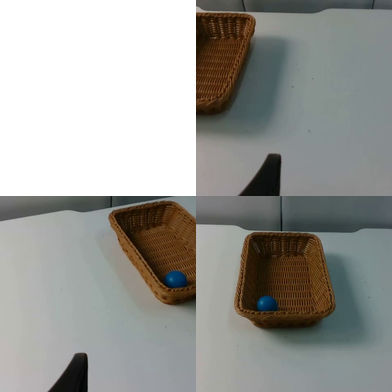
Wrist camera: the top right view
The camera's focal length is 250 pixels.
I want the one farther from the camera, the point at x=361, y=108 or the point at x=293, y=68. Format: JSON
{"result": "point at x=293, y=68"}
Looking at this photo, is the point at x=301, y=40 farther from the camera than the basket seen at x=239, y=61? Format: JSON
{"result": true}
what depth is the point at x=353, y=43 at
Report lengths in millimeters. Format: JSON
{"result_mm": 613}
Find out if the point at x=368, y=95 is farther than 240 mm from the camera
Format: JSON
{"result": true}
Taking depth into account, what's the distance between the point at x=293, y=68 and the basket seen at x=239, y=61 in millimeters? Format: JSON
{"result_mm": 119}
how far between the point at x=361, y=108 and the point at x=301, y=40
Report lengths in millimeters. Format: JSON
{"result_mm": 249}
Checking: how far is the point at x=246, y=49 from my camera right now in millimeters? Format: JSON
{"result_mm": 550}
